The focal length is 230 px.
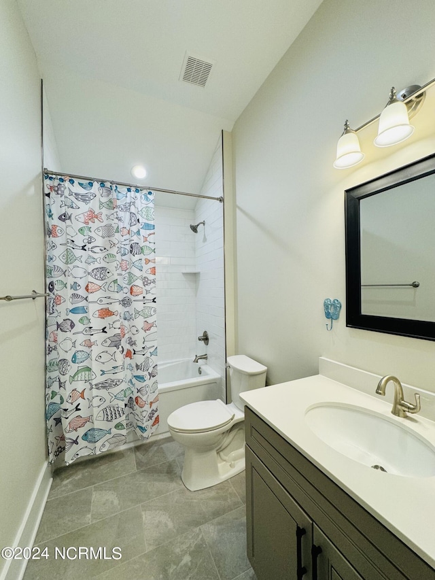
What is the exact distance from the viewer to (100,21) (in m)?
1.35

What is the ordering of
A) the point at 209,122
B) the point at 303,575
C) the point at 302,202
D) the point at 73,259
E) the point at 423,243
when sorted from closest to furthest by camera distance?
the point at 303,575 → the point at 423,243 → the point at 302,202 → the point at 73,259 → the point at 209,122

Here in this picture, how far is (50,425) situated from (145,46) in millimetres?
2644

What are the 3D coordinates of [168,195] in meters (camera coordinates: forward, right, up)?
(2.71, -0.57, 1.09)

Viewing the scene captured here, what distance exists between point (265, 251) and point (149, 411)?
1.60 metres

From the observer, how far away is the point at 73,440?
1705 mm

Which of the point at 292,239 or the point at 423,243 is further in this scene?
the point at 292,239

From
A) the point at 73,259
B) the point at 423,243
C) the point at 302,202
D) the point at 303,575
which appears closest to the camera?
the point at 303,575

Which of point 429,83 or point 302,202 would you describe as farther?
point 302,202

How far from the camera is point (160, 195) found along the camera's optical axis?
2688mm

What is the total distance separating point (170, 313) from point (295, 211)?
6.42ft

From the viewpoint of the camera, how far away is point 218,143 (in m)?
2.27

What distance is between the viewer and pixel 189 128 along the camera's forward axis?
2.13 metres

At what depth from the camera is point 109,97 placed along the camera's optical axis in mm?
1821

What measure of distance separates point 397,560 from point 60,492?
1937mm

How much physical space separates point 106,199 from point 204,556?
7.56 feet

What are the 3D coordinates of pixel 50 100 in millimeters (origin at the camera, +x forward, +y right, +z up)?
(1756, -1249, 1415)

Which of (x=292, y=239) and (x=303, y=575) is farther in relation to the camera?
(x=292, y=239)

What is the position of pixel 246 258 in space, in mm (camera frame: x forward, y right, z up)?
(2010, 248, 268)

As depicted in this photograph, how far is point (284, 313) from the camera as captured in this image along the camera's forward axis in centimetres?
157

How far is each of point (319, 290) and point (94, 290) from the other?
1578mm

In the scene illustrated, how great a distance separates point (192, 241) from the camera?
305 centimetres

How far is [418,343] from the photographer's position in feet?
2.95
